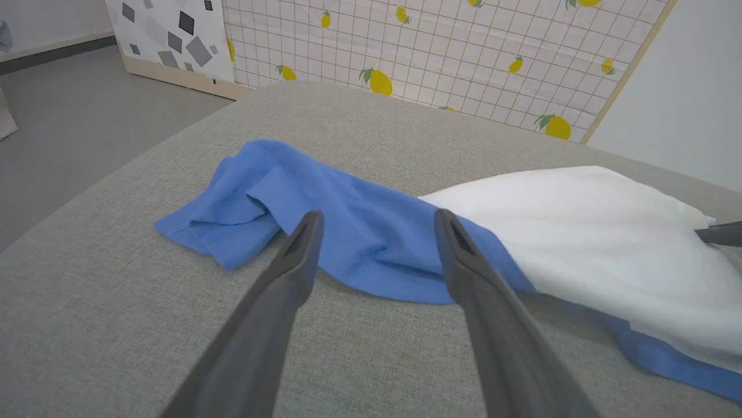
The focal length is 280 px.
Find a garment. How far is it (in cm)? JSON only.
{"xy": [271, 183], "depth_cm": 20.7}
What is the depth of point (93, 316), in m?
0.162
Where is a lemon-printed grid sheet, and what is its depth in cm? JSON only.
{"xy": [519, 62], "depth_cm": 80.7}
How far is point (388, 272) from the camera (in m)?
0.196
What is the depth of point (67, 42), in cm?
124.2
